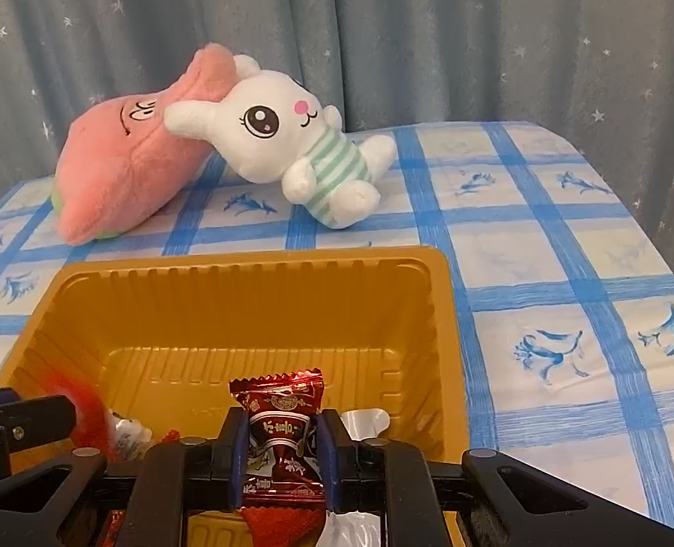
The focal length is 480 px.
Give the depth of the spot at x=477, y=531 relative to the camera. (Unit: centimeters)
The camera is separated from the spot at x=477, y=531 by 7.4 centimeters.
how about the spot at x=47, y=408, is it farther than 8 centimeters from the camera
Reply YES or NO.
YES
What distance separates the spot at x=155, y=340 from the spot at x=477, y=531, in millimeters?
A string stretched from the spot at x=155, y=340 to the spot at x=477, y=531 would measure 300 millimeters.
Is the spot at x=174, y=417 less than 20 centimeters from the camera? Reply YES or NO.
NO
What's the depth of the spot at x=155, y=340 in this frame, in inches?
The spot at x=155, y=340 sits 13.0 inches from the camera.
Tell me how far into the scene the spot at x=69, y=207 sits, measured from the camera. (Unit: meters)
The range from the camera to the spot at x=69, y=207 is 0.375 meters.
